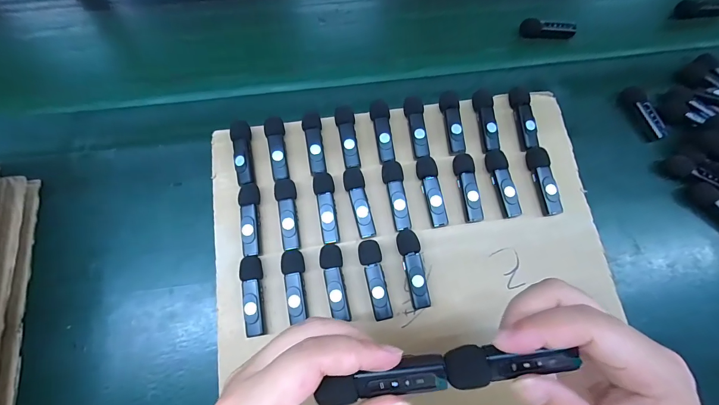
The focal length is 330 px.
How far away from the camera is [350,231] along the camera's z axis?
307mm

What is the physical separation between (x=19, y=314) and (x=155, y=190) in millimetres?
153

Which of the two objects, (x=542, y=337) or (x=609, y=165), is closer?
(x=542, y=337)

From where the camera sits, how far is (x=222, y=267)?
0.967 feet

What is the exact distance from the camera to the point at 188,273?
0.32 metres

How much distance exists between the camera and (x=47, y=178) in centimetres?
33.8

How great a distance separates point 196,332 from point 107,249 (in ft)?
0.39

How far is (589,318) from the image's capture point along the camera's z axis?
154 mm

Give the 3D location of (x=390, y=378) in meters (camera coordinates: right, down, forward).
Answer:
(0.015, 0.086, 0.164)

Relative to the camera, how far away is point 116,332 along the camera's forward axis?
11.92 inches

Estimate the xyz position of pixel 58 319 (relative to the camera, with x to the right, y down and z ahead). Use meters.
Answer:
(-0.272, 0.106, 0.302)

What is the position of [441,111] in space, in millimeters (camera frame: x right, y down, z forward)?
(82, -91, 332)

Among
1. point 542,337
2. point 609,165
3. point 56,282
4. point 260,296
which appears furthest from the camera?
point 609,165

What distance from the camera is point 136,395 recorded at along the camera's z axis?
0.29m

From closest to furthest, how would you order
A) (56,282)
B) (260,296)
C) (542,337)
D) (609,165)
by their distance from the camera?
(542,337), (260,296), (56,282), (609,165)

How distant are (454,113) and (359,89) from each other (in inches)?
4.68

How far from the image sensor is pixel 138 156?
34.9cm

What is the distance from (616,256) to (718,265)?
94 mm

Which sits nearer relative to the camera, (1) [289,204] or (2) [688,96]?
(1) [289,204]

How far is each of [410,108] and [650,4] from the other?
402 mm

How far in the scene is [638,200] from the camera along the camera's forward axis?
1.133ft

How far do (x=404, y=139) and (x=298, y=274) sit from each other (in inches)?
6.33

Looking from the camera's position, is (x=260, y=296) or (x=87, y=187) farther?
(x=87, y=187)
